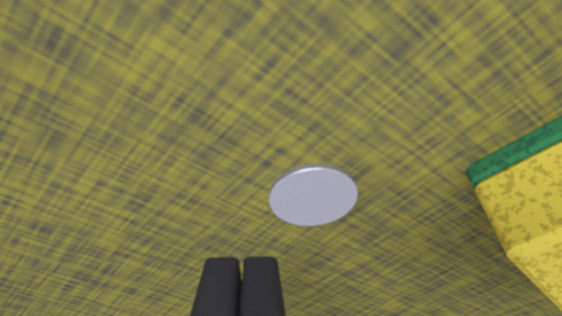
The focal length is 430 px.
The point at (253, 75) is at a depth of 95 mm.
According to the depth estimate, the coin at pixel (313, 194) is 122 mm from the camera.
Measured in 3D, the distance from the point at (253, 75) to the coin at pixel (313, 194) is 42 mm.
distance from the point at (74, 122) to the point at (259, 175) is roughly 48 mm
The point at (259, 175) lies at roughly 118 mm from the camera.
